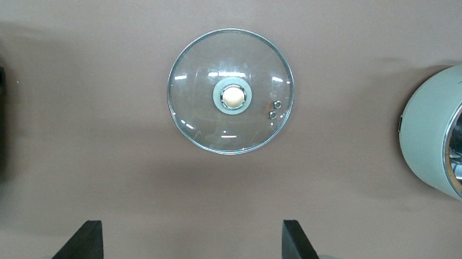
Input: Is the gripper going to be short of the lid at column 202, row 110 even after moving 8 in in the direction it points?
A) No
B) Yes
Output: B) Yes
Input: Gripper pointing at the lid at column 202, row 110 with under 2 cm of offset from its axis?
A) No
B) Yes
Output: A) No
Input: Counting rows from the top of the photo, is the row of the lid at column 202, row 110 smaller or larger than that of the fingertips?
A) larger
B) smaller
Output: B) smaller
